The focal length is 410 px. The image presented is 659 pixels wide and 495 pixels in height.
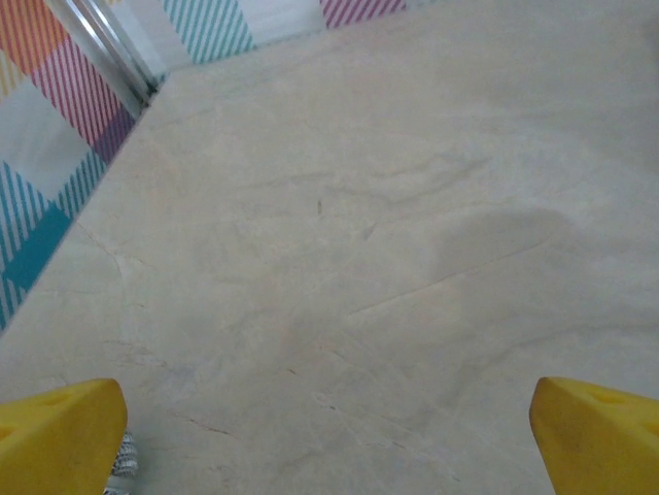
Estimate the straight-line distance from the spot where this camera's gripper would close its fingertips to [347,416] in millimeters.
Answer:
91

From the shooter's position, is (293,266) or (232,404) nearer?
(232,404)

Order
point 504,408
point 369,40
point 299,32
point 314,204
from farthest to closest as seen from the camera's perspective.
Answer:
point 299,32 > point 369,40 > point 314,204 > point 504,408

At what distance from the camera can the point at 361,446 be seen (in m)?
0.17

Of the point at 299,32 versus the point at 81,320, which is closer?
the point at 81,320

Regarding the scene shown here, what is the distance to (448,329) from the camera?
18.5 centimetres

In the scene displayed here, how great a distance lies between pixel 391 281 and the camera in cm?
21.0

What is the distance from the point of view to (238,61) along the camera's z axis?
44.7 centimetres

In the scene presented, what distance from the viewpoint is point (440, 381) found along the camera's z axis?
172mm

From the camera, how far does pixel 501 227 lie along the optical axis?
0.688ft

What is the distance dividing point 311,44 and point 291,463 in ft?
1.28

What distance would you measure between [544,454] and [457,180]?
0.575 feet

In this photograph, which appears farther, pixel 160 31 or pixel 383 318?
pixel 160 31

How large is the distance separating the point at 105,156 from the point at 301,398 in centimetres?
42.4

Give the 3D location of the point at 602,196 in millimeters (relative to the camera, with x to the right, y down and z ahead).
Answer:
(141, -26, 203)

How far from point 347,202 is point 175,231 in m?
0.13

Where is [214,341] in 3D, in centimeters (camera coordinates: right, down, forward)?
(-6.0, 5.1, 22.1)

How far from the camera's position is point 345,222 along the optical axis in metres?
0.25

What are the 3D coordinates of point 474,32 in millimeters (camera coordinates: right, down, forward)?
(126, -181, 336)

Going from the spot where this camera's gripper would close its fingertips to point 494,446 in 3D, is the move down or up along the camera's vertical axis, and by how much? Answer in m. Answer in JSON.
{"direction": "down", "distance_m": 0.039}

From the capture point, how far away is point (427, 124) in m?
0.28

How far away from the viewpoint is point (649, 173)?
20.2 cm

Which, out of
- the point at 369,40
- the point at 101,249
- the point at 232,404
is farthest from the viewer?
the point at 369,40

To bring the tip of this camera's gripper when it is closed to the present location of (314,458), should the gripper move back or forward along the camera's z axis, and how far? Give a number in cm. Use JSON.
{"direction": "forward", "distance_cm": 7.6}

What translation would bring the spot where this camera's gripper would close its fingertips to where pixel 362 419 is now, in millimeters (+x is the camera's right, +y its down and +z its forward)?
(16, 38, 80)

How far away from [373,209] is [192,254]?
4.89 inches

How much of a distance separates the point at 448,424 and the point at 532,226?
108mm
